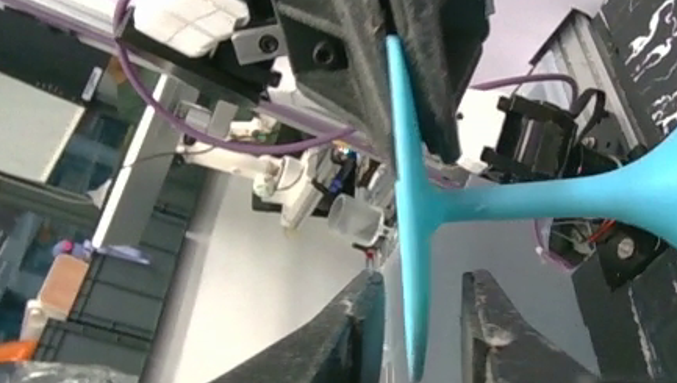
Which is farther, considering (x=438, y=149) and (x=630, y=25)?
(x=630, y=25)

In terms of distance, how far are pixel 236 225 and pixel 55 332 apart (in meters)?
0.782

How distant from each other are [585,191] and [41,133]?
3.529 meters

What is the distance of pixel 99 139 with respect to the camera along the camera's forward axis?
11.464ft

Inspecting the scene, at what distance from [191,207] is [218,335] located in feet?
1.825

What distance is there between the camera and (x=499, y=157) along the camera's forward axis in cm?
55.4

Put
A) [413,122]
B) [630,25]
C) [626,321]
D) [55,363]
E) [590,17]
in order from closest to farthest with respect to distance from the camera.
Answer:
1. [413,122]
2. [626,321]
3. [630,25]
4. [590,17]
5. [55,363]

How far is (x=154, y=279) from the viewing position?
268.2 centimetres

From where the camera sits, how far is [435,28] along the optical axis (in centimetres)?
13.9

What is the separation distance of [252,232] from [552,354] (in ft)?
9.470

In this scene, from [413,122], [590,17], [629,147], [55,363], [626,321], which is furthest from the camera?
[55,363]

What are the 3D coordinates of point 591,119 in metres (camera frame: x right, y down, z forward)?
(0.264, -0.076, 0.677)

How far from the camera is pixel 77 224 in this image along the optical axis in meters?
3.226

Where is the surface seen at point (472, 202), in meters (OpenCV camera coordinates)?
(0.028, 0.002, 0.137)

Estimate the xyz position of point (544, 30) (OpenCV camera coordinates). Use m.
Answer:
(0.262, -0.205, 0.833)

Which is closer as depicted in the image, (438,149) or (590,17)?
(438,149)

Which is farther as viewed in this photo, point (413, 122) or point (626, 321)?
point (626, 321)

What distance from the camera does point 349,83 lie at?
0.622ft

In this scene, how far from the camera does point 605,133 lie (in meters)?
0.664

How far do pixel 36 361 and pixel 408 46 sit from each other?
2532 millimetres

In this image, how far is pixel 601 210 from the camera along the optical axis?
0.472ft

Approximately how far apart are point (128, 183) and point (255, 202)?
817mm

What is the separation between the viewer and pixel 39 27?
954mm
